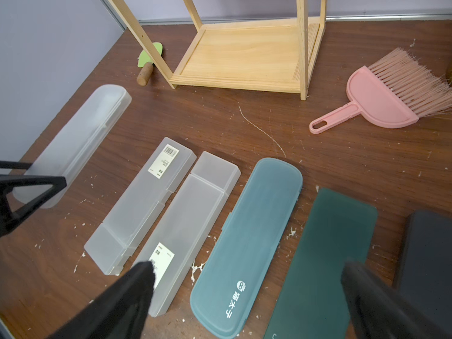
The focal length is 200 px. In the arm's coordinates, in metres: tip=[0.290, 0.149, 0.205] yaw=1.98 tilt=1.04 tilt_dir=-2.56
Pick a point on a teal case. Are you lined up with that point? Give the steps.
Teal case: pixel (225, 290)
Where the gripper would land if lowered vertically: (282, 286)
Gap right in the image ≈ -0.071 m
Gap up in the image ≈ -0.004 m
Image right, in the arm's axes = (cos(yaw), sin(yaw)) = (cos(1.98), sin(1.98)) = (-0.398, 0.917)
Image up, in the arm's axes = (-sin(yaw), cos(yaw)) = (-0.917, -0.398)
Move = gap right · image right + gap up · image up = -0.071 · (-0.398, 0.917) + (-0.004) · (-0.917, -0.398) = (0.032, -0.064) m
New position = tip + move = (0.290, 0.149) + (0.032, -0.064) = (0.322, 0.085) m
Distance to move = √(0.032² + (-0.064)²) = 0.072 m
Lined up (within 0.02 m)? 0.072 ≥ 0.02, so no
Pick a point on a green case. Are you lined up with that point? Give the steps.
Green case: pixel (310, 313)
Where the gripper would land if lowered vertically: (282, 286)
Gap right in the image ≈ 0.028 m
Gap up in the image ≈ -0.024 m
Image right, in the arm's axes = (cos(yaw), sin(yaw)) = (cos(1.98), sin(1.98)) = (-0.398, 0.917)
Image up, in the arm's axes = (-sin(yaw), cos(yaw)) = (-0.917, -0.398)
Move = gap right · image right + gap up · image up = 0.028 · (-0.398, 0.917) + (-0.024) · (-0.917, -0.398) = (0.011, 0.035) m
New position = tip + move = (0.290, 0.149) + (0.011, 0.035) = (0.301, 0.184) m
Distance to move = √(0.011² + 0.035²) = 0.037 m
Lined up (within 0.02 m)? 0.037 ≥ 0.02, so no
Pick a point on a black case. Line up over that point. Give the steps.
Black case: pixel (446, 276)
Where the gripper would land if lowered vertically: (282, 286)
Gap right in the image ≈ 0.161 m
Gap up in the image ≈ 0.007 m
Image right, in the arm's axes = (cos(yaw), sin(yaw)) = (cos(1.98), sin(1.98)) = (-0.398, 0.917)
Image up, in the arm's axes = (-sin(yaw), cos(yaw)) = (-0.917, -0.398)
Move = gap right · image right + gap up · image up = 0.161 · (-0.398, 0.917) + 0.007 · (-0.917, -0.398) = (-0.070, 0.145) m
New position = tip + move = (0.290, 0.149) + (-0.070, 0.145) = (0.220, 0.294) m
Distance to move = √((-0.070)² + 0.145²) = 0.161 m
Lined up before the move (within 0.02 m)? 0.161 ≥ 0.02, so no
